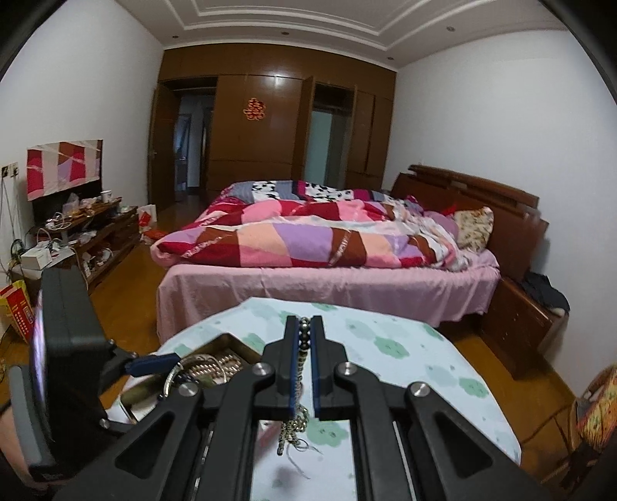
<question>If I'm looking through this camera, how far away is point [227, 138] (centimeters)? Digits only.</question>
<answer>280.1</answer>
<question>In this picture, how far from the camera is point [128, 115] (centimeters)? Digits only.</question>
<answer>178.5</answer>
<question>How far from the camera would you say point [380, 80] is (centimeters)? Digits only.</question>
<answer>268.9</answer>
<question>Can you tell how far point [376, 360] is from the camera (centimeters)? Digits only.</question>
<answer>36.9</answer>
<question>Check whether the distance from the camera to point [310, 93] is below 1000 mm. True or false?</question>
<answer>false</answer>
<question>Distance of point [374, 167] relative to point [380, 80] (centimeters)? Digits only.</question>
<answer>148.9</answer>
